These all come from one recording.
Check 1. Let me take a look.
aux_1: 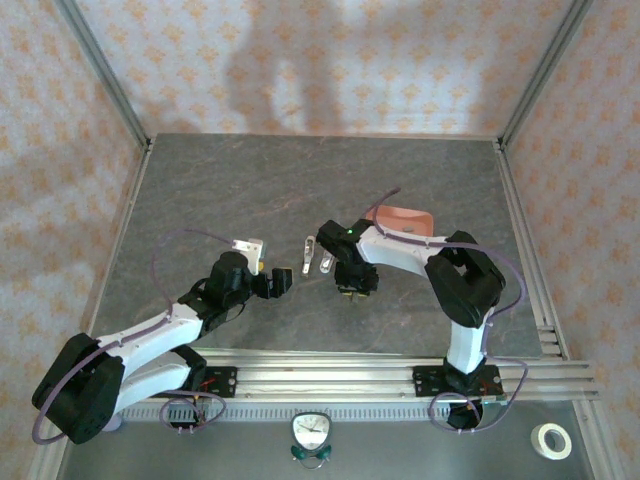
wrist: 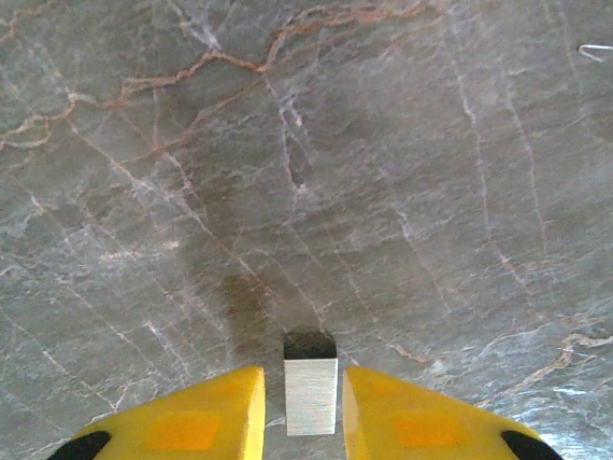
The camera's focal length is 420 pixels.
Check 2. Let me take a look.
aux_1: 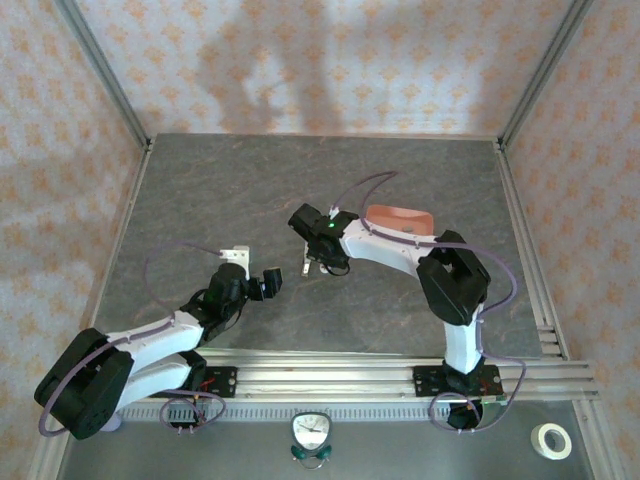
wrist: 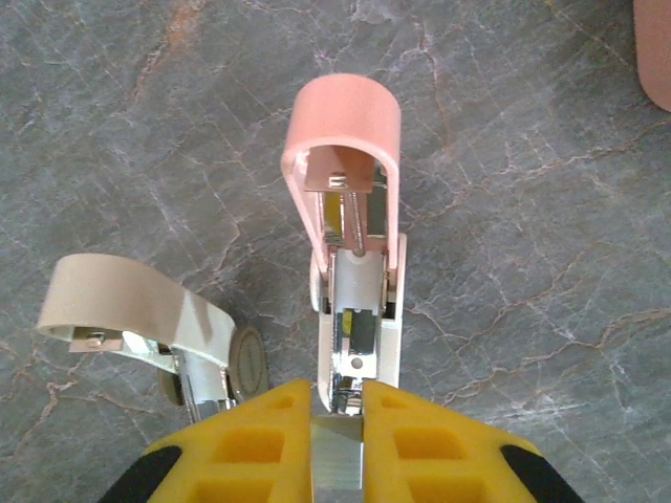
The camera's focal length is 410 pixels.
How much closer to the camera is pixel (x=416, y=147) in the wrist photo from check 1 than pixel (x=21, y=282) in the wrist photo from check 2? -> 3.3 in
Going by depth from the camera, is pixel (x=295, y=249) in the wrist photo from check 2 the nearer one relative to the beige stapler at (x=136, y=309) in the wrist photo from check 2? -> No
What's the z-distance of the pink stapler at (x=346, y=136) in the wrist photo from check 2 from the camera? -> 2.7 in
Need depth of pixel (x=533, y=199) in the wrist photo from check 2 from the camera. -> 5.1 in
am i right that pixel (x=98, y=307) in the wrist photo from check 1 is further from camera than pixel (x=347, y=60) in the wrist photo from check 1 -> Yes
